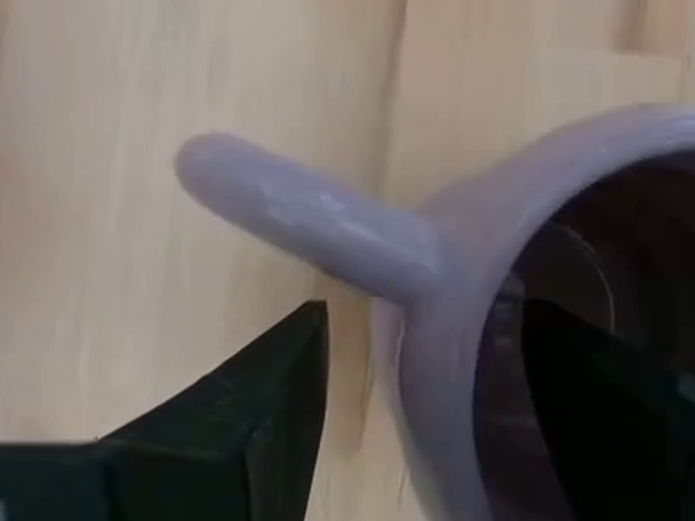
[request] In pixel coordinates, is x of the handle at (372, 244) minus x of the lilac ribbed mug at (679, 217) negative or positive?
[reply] negative
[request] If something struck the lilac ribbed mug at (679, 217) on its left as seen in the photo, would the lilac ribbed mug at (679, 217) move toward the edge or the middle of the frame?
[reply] the edge
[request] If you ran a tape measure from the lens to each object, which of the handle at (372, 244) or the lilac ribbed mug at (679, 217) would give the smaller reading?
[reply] the handle
